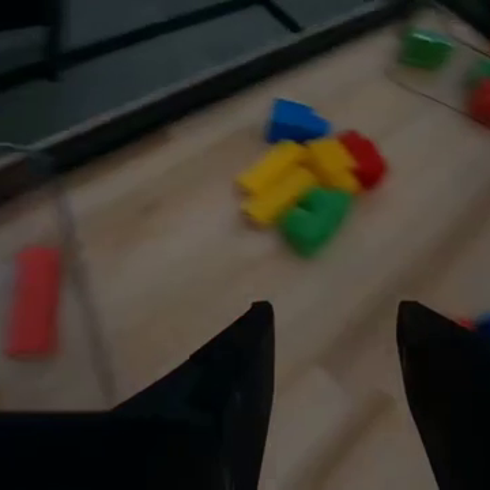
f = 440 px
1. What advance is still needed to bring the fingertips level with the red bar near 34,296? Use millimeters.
175 mm along the approach axis.
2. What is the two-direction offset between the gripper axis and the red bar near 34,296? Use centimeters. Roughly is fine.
It's 19 cm left and 8 cm down in the gripper's frame.
